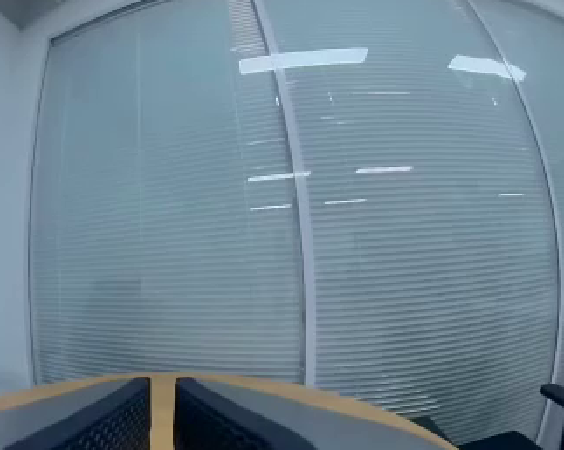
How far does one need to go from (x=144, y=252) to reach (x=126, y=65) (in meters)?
0.798

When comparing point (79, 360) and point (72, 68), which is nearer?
point (79, 360)

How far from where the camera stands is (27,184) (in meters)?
0.738

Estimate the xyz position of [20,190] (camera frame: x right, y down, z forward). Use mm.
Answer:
(-1058, -177, 732)

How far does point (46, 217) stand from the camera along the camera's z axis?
30.00 inches

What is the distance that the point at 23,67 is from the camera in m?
0.821

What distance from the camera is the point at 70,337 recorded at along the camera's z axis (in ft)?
2.305

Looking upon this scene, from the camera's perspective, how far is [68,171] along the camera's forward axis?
797mm

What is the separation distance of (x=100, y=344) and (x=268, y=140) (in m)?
0.921

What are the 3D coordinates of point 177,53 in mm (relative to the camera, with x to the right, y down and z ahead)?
(-355, -695, 900)

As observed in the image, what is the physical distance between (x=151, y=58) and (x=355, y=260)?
105.5cm

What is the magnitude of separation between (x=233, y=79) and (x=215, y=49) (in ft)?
0.537

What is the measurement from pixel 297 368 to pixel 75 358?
2.622 feet

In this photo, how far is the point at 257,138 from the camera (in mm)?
867

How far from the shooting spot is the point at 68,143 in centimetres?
81.3

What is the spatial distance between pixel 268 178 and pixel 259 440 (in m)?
0.816

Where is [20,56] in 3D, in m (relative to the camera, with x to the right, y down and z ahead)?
(-1.287, -1.008, 0.830)

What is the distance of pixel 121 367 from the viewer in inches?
27.87

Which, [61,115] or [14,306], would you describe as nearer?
[14,306]

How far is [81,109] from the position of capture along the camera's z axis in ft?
2.748
